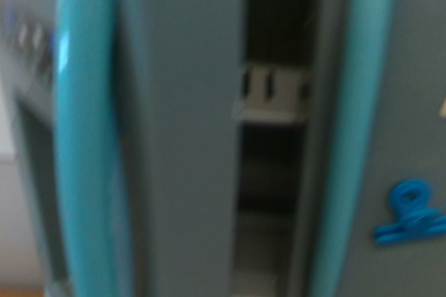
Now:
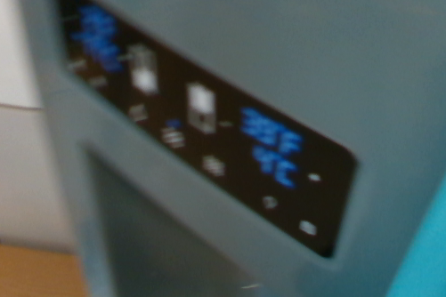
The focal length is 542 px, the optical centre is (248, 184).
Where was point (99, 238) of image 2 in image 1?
[30, 165]
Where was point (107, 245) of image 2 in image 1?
[35, 170]
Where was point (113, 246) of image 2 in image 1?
[39, 171]
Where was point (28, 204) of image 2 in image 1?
out of view
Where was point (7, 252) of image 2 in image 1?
out of view
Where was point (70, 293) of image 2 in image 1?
out of view
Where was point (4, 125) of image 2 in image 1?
out of view
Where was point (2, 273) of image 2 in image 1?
out of view
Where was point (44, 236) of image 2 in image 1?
out of view
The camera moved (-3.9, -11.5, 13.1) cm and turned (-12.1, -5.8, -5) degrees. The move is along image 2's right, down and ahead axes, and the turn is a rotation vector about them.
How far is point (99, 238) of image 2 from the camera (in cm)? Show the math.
Same point in image 1: (30, 165)
Lens distortion: small
Corrected for the turn = (30, 165) rotated by (12.1, 5.8, 5) degrees = (93, 34)
Shift in y = 34 - 238 = -204 px
Pixels from centre = 34 - 184 = -150 px
Depth = (focal length * move down - pixels from centre * move ahead) / shift = (542 * (-11.5) - (-150) * 13.1) / (-204) = (-6233 - (-1965)) / (-204) = -4268 / (-204) = 20.9 cm
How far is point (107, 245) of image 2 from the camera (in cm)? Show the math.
Same point in image 1: (35, 170)
Lens distortion: small
Corrected for the turn = (35, 170) rotated by (12.1, 5.8, 5) degrees = (98, 39)
Shift in y = 39 - 245 = -206 px
Pixels from centre = 39 - 184 = -145 px
Depth = (focal length * move down - pixels from centre * move ahead) / shift = (542 * (-11.5) - (-145) * 13.1) / (-206) = (-6233 - (-1899.5)) / (-206) = -4333.5 / (-206) = 21.0 cm
